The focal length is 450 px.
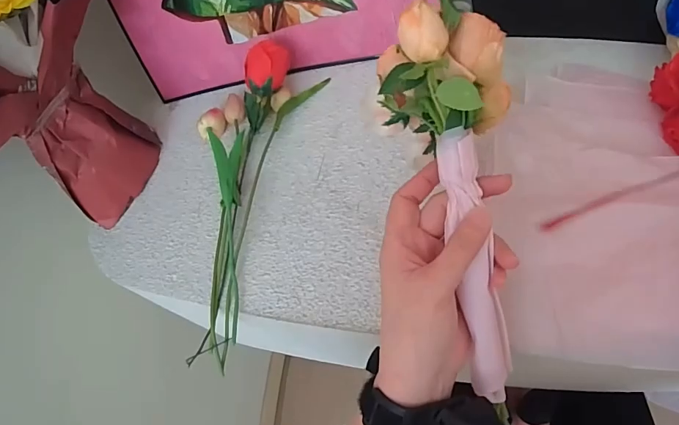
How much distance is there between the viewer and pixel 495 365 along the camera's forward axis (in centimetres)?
28.6

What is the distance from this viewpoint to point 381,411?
27.3 cm

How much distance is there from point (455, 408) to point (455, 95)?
0.198 m

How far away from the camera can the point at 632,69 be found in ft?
1.332

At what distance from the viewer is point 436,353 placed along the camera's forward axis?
26.0 centimetres

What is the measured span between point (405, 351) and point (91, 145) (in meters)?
0.466

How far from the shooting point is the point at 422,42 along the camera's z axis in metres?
0.240

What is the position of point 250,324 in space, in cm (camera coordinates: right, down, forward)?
(-18.6, 21.5, 87.2)

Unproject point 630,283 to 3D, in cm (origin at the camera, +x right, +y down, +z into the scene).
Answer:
(22.5, 5.8, 29.7)

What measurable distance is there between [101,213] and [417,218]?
46.6 cm

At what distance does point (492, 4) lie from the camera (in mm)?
436

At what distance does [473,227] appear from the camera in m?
0.270

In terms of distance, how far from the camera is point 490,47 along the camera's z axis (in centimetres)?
25.5

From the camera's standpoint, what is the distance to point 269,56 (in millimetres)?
493

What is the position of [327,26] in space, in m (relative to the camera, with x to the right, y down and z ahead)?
(-0.025, -0.217, 0.506)
